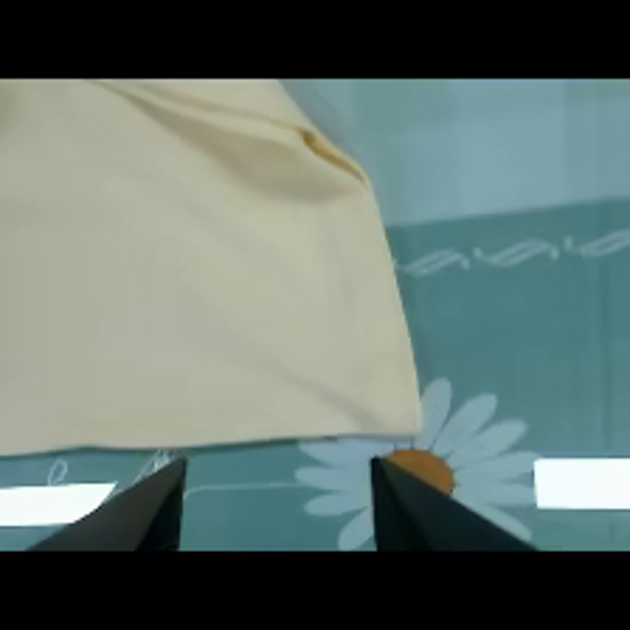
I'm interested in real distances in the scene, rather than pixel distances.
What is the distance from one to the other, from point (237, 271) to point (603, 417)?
183 millimetres

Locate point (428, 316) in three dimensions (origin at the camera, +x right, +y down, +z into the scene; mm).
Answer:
(72, -16, 298)

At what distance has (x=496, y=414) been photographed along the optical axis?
0.309m

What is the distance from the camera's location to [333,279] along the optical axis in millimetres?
301

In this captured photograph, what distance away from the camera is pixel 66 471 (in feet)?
1.254

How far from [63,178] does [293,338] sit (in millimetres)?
135

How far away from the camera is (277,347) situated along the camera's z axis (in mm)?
318

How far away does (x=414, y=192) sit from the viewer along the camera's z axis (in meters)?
0.279

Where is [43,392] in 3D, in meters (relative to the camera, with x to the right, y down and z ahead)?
(-0.130, 0.024, 0.366)

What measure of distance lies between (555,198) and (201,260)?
0.522 ft

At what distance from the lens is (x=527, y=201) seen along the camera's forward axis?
0.271 m

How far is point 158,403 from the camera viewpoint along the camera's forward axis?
1.146ft

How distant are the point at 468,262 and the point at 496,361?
4.9cm

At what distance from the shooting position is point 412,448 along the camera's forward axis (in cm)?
32.4

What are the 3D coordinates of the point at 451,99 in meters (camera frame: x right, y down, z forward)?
(0.072, -0.102, 0.262)

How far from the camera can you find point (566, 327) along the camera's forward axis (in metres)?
0.287

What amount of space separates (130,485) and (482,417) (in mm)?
199

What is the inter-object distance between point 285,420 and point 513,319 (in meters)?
0.121
